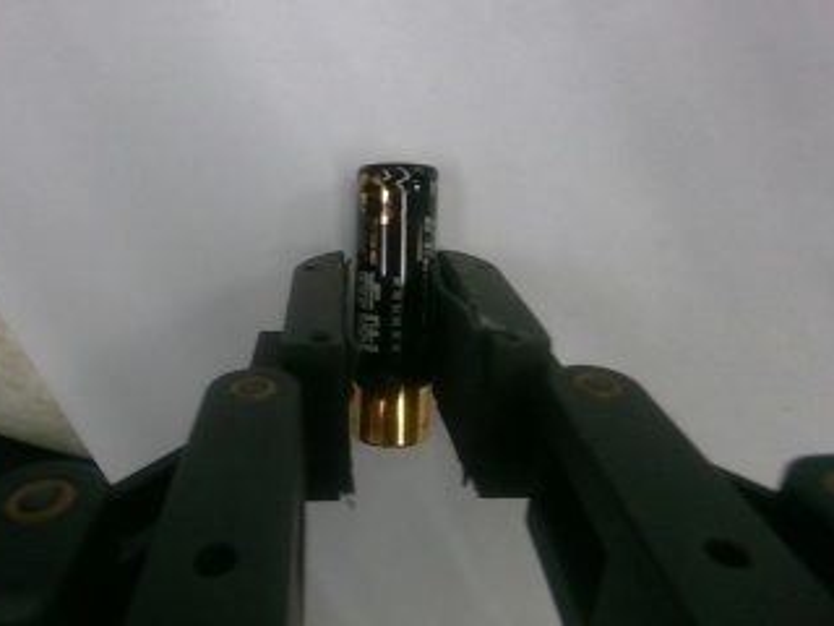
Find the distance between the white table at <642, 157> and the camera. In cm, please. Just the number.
10.3
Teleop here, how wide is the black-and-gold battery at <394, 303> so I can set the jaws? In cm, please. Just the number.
1.2
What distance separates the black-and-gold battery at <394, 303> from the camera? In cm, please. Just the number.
9.0
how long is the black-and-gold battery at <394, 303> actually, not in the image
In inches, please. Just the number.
1.8
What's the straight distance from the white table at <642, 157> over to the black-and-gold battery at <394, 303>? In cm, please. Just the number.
5.5
